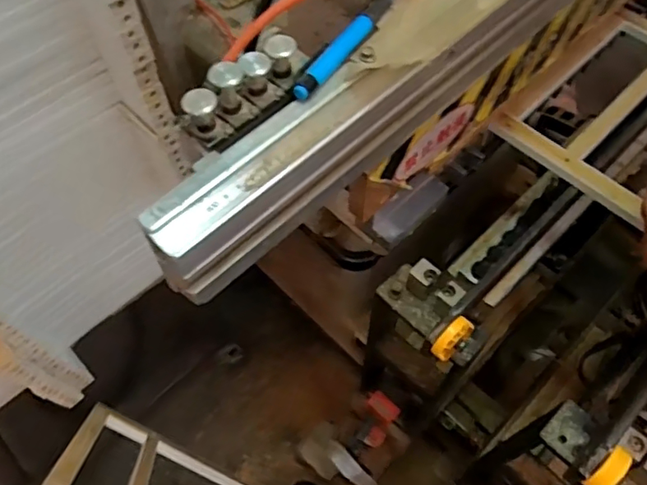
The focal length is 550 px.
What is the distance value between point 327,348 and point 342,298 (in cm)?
28.1

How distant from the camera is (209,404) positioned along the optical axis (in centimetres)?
148.2

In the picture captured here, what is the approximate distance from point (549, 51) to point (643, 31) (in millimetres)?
264

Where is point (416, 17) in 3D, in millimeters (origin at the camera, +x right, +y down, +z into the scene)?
(63, -153, 377)

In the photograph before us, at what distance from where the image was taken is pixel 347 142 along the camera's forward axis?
0.362 meters

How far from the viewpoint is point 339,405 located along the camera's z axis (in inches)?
59.46

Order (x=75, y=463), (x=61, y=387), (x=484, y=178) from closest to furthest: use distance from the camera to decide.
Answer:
(x=75, y=463)
(x=61, y=387)
(x=484, y=178)

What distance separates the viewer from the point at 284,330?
5.166 ft

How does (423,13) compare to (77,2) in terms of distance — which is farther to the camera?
(77,2)

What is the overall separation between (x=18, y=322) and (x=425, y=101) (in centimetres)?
63.5

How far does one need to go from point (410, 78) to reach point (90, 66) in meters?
0.365

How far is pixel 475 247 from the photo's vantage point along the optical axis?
742 millimetres

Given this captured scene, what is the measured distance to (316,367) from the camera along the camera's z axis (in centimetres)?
155.0

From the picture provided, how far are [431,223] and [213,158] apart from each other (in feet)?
3.063

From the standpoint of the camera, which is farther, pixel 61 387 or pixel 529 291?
pixel 529 291

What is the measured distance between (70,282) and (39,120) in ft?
0.920

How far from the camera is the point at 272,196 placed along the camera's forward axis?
33.8cm

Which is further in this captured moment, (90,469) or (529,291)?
(90,469)

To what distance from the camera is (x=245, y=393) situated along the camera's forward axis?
153.3cm

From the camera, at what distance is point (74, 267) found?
2.498 feet

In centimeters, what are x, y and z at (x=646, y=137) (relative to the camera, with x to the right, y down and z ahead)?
(49.7, -16.1, 85.0)

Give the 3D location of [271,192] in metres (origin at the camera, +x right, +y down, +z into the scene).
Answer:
(-0.031, -0.030, 0.334)

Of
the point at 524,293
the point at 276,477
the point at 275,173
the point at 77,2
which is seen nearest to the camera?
the point at 275,173
